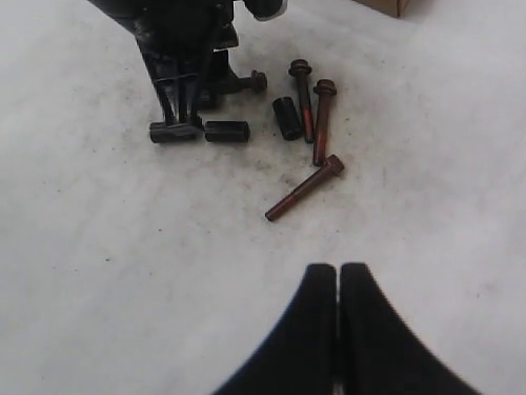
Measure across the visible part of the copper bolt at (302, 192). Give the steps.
Real size: about 7.3 cm
Edge pixels: (271, 221), (339, 160)
Size in pixels = sqrt((339 - 271)^2 + (221 - 160)^2) = 91 px
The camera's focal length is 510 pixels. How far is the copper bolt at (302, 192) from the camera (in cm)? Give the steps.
Depth = focal length * real size / size in pixels = 510 * 7.3 / 91 = 40.9 cm
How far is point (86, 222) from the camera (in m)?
0.426
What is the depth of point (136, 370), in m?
0.382
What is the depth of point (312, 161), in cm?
42.5
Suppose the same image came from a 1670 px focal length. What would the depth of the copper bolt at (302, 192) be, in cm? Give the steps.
Depth = focal length * real size / size in pixels = 1670 * 7.3 / 91 = 134.0 cm
